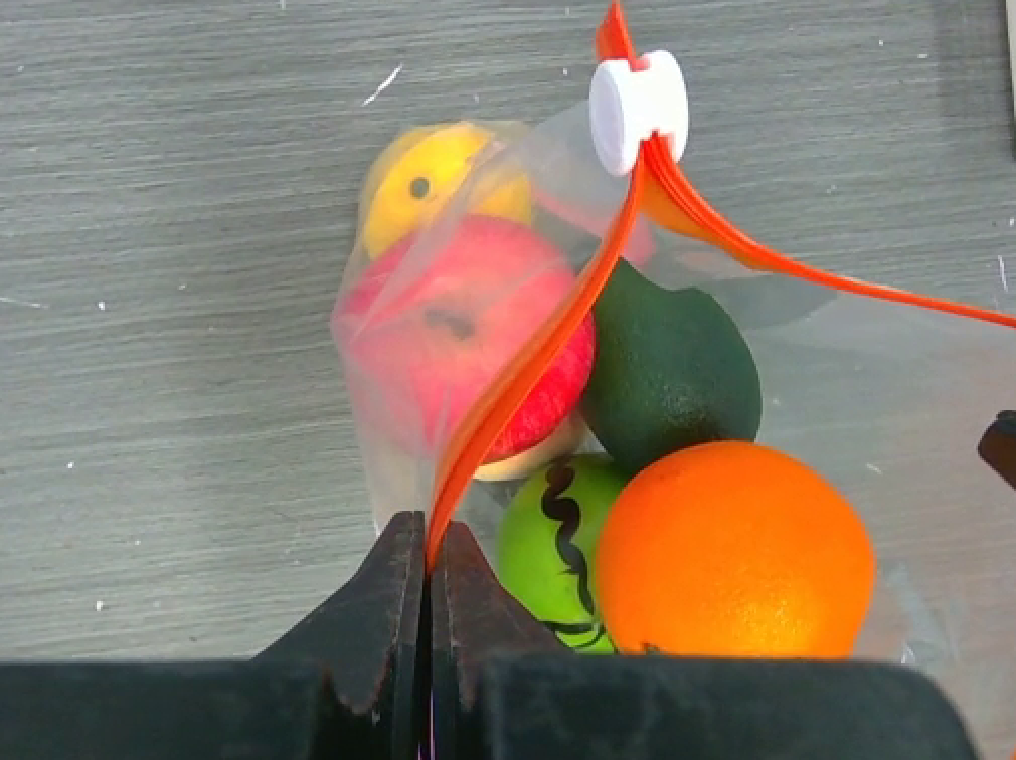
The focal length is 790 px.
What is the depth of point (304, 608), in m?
0.366
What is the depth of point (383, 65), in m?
0.350
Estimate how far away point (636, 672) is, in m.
0.035
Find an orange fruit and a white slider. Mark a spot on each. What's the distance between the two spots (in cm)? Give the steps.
Orange fruit: pixel (731, 553), depth: about 21.1 cm
White slider: pixel (632, 105), depth: about 11.3 cm
Difference across the image: about 9.3 cm
Depth difference = 21.1 - 11.3 = 9.8 cm
Total distance = sqrt(difference across the image^2 + depth difference^2) = sqrt(9.3^2 + 9.8^2) = 13.5 cm
